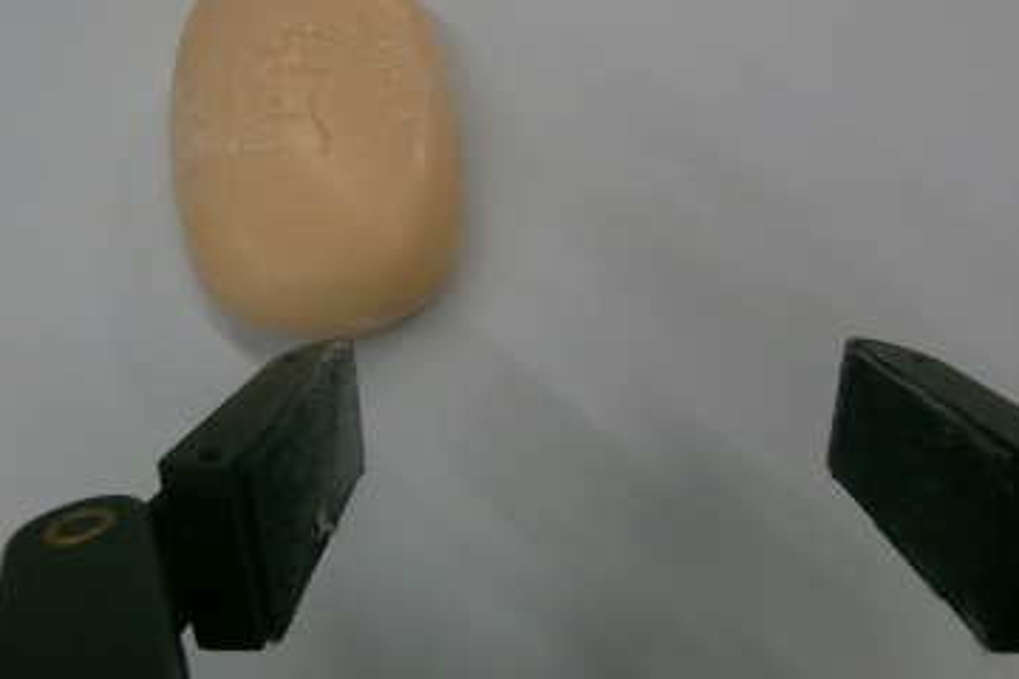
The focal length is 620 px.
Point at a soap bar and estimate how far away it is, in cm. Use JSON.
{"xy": [312, 128], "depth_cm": 11.5}
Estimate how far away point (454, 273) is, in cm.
13.7
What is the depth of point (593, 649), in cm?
11.6
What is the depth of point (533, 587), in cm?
11.8
